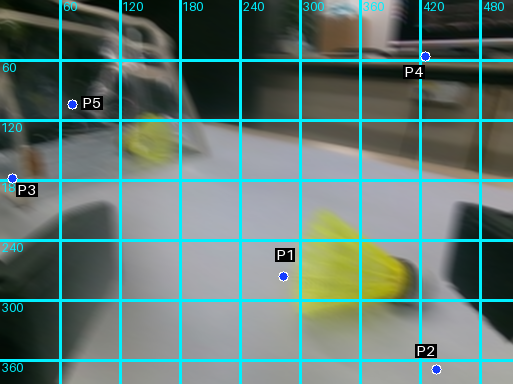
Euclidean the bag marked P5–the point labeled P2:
0.426 m.
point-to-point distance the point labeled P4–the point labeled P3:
1.486 m.
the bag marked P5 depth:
0.402 m.
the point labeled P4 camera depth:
1.394 m.
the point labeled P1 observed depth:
0.249 m.
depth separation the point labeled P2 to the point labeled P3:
0.188 m.
